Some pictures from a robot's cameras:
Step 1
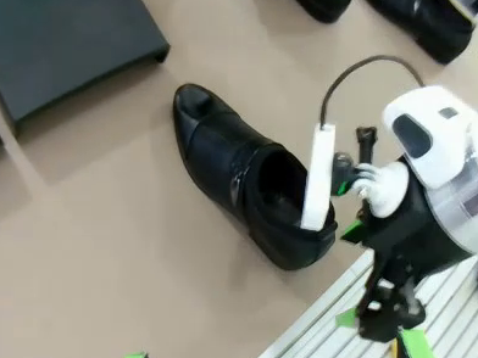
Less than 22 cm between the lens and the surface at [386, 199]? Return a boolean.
false

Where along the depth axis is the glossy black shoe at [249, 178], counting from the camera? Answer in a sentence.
It's about 46.8 cm away.

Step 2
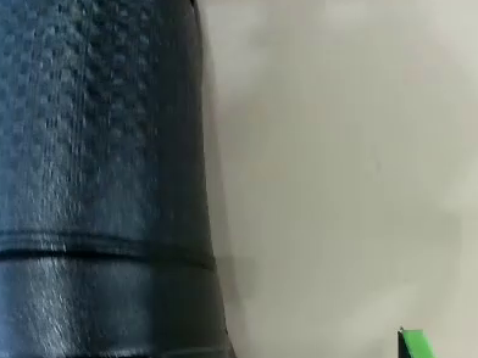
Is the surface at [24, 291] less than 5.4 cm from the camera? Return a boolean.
false

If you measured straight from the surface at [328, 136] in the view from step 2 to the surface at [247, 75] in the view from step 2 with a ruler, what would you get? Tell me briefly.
Just about 3.7 cm.

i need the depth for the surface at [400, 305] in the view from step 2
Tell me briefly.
18.6 cm or so.

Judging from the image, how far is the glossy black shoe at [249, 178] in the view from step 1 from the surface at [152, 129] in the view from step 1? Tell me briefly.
About 16.5 cm apart.

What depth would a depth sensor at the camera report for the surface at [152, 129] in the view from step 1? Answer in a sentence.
The surface at [152, 129] in the view from step 1 sits about 56.0 cm away.

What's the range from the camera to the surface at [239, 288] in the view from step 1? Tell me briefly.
Close to 49.9 cm.

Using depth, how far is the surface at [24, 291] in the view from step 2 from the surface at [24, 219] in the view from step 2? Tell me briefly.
approx 1.7 cm

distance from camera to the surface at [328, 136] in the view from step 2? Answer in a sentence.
That's 16.0 cm.

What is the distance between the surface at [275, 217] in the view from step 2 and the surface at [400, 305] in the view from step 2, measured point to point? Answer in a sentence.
I get 7.4 cm.

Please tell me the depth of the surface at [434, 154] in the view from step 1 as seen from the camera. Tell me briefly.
Somewhere near 26.4 cm.

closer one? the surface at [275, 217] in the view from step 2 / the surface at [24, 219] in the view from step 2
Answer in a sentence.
The surface at [24, 219] in the view from step 2 is nearer the lens.

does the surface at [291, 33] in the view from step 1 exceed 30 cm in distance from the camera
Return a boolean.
true

